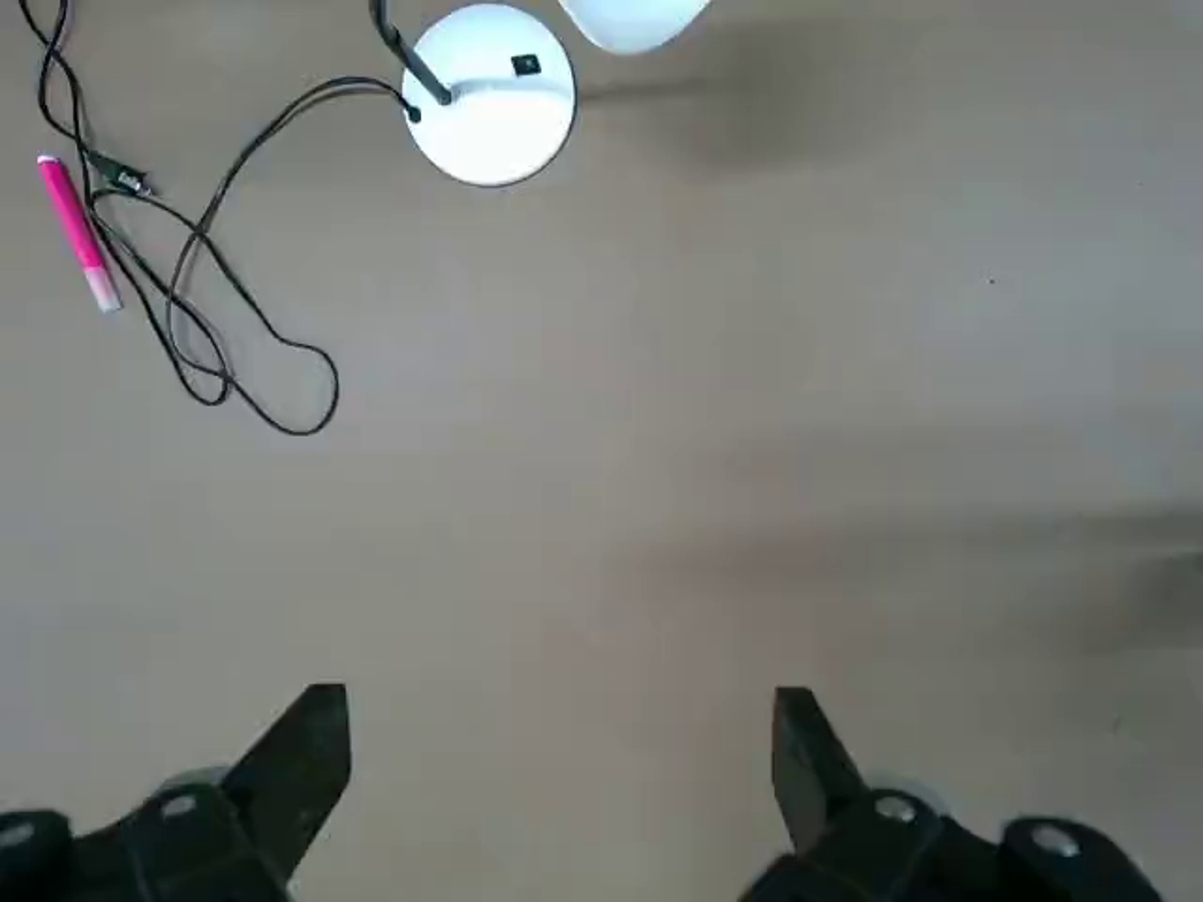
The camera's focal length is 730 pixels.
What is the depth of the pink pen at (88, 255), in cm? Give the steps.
Physical size ≈ 13.3 cm
Edge pixels: (46, 156), (111, 310)
Size in the image = √((111 - 46)² + (310 - 156)²) = 167 px
Depth = focal length × physical size / size in the image = 730 × 13.3 / 167 = 58.1 cm
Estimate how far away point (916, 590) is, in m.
0.622
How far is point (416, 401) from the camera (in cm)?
62.1
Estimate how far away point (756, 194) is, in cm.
59.5
